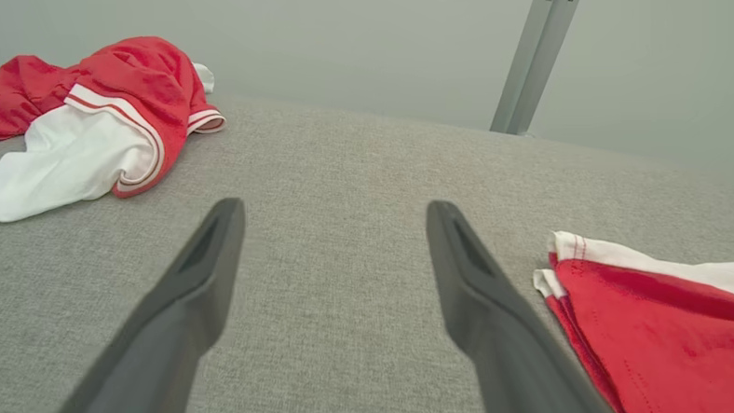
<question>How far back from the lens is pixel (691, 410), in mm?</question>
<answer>226</answer>
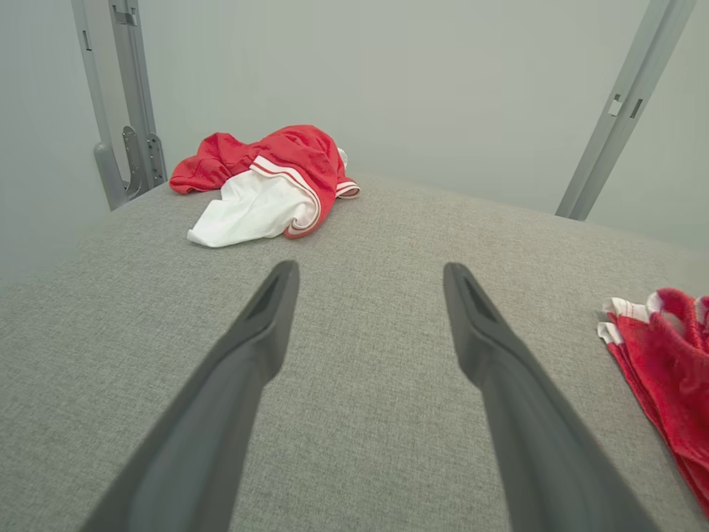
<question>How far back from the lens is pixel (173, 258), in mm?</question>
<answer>298</answer>
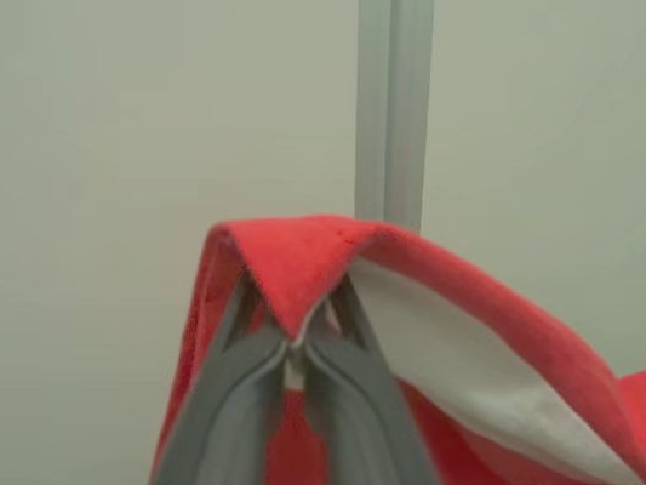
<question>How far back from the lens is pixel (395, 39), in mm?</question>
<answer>485</answer>
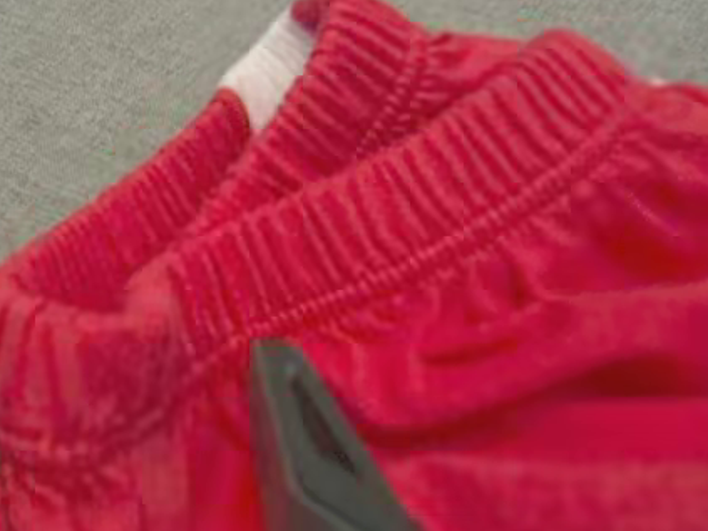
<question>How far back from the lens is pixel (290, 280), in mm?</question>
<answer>132</answer>
